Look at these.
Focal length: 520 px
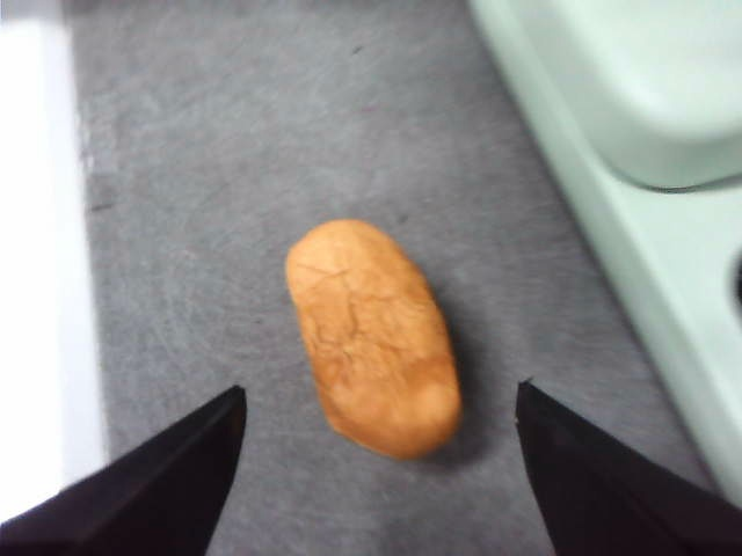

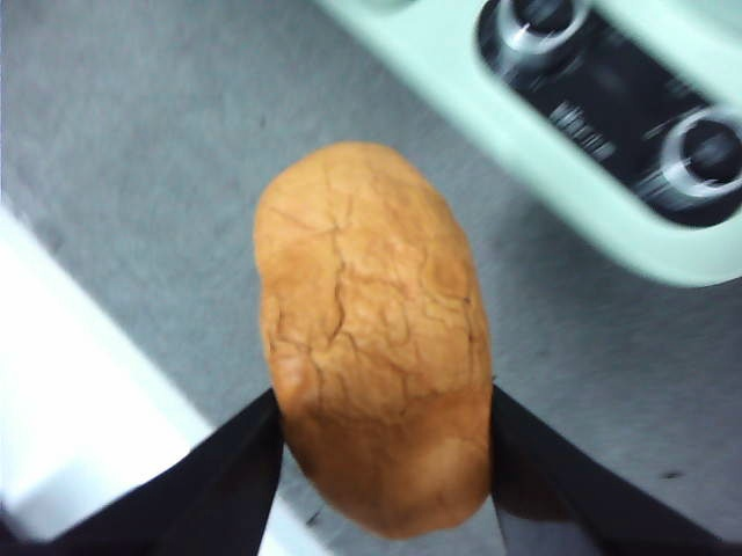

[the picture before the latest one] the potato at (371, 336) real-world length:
8.9 centimetres.
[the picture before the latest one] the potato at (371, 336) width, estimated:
5.0 centimetres.
